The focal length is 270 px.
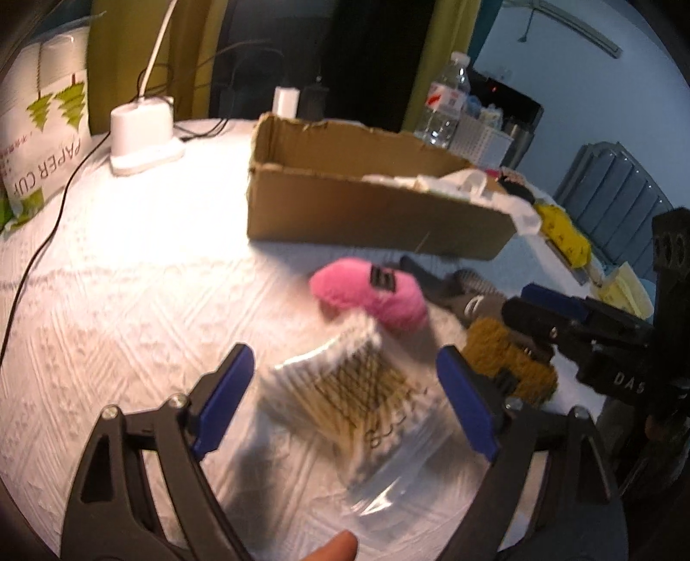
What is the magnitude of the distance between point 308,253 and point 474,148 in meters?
0.459

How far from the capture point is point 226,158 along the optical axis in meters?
0.279

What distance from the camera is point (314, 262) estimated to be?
198 mm

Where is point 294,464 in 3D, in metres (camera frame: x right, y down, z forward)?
(-0.023, 0.089, 0.103)

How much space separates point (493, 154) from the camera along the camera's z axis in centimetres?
44.7

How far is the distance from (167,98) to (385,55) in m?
0.894

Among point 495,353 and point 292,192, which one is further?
point 292,192

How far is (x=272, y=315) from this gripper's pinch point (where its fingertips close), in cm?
5.2

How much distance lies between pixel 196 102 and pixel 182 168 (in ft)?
1.016

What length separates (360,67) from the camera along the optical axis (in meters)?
0.745

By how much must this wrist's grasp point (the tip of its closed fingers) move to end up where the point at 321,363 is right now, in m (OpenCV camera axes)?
(-0.009, 0.003, -0.017)

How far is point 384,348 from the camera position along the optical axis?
125 mm

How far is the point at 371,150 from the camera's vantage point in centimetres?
26.9

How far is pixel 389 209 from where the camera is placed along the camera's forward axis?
0.184m

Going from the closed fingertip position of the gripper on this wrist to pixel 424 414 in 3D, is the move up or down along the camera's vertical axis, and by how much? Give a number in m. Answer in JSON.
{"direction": "down", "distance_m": 0.028}

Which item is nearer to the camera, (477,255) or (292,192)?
(292,192)

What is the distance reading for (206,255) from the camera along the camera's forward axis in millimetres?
174

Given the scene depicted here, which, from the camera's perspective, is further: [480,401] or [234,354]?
[234,354]

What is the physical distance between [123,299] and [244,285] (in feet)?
0.288

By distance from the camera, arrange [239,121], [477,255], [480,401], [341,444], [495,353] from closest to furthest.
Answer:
[480,401]
[341,444]
[495,353]
[477,255]
[239,121]

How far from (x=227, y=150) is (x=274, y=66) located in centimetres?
56.3

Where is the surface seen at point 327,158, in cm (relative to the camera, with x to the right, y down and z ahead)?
(-1.6, -13.1, 26.6)

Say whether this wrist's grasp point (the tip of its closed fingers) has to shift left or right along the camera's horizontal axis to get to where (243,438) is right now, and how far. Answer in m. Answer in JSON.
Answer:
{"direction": "left", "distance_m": 0.048}

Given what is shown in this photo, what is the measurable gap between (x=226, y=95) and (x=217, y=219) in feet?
2.104

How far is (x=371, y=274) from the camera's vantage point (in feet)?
0.511

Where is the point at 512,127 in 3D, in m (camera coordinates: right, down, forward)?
(0.398, -0.354, 0.448)

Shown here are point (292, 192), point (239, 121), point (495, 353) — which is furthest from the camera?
point (239, 121)
